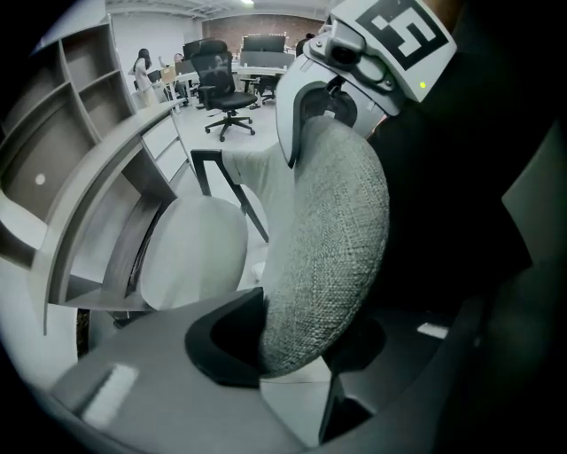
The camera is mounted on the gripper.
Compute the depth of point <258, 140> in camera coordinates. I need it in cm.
around 150.8 centimeters
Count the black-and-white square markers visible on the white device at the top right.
There is one black-and-white square marker.
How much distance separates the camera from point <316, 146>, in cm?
around 11.4 centimeters
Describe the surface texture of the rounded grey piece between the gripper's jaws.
Coarse, speckled woven fabric
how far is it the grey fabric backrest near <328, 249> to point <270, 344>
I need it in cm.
around 7.0 centimeters
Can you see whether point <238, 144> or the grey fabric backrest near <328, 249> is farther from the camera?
point <238, 144>
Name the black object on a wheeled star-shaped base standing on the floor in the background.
It is an office chair.
